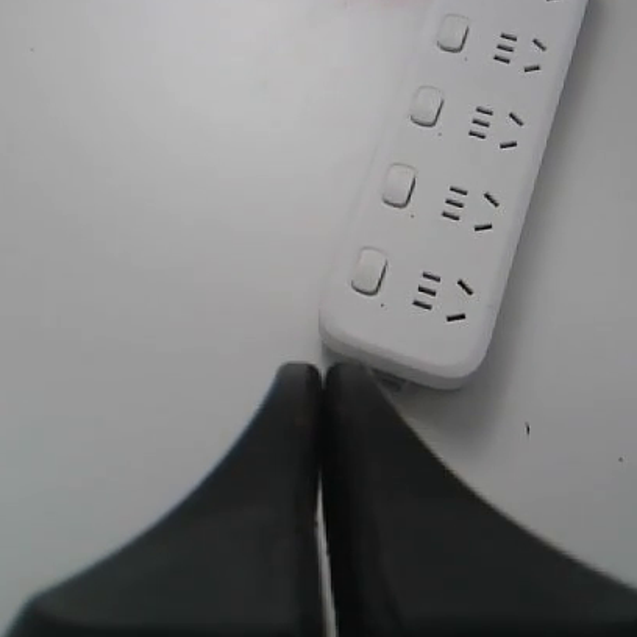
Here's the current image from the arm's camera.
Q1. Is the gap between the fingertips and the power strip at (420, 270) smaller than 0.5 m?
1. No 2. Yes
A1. 2

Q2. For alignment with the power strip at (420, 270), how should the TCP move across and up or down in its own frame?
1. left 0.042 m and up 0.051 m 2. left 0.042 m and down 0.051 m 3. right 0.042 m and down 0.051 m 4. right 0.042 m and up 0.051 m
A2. 3

